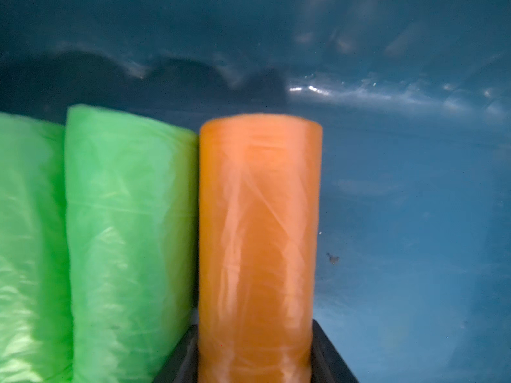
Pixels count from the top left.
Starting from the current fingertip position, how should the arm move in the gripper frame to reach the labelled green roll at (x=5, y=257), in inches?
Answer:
It needs 2.9 inches left, 1.8 inches up and 0.4 inches back.
